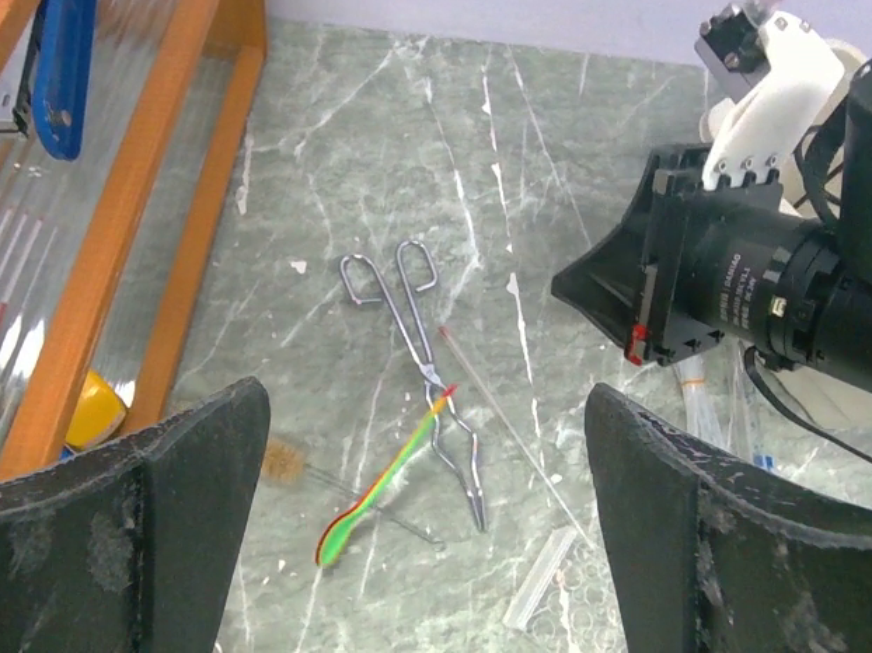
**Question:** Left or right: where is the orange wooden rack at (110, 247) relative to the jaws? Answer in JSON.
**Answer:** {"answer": "left"}

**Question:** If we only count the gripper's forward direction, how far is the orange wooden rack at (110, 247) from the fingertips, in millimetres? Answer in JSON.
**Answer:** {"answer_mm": 129}

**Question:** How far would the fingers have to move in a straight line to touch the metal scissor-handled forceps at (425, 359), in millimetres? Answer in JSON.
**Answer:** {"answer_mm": 327}

